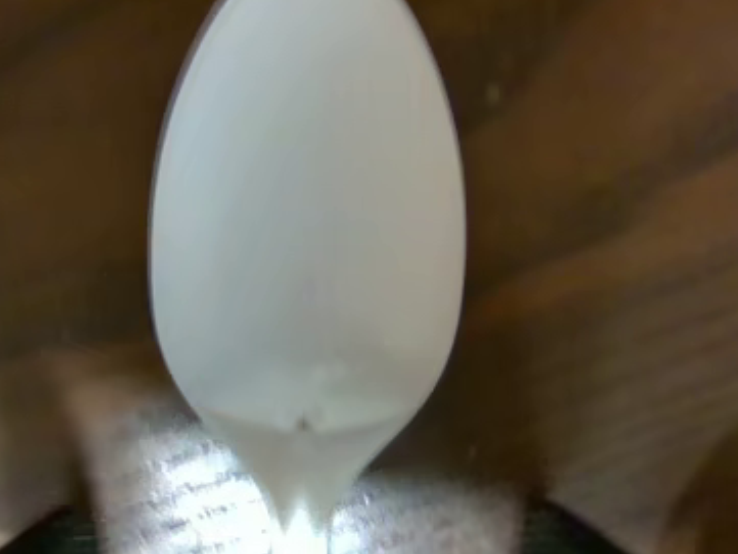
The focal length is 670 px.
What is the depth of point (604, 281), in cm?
8.2
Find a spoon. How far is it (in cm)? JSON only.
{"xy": [309, 223], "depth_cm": 7.2}
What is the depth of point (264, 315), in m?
0.075
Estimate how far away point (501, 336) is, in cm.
8.5
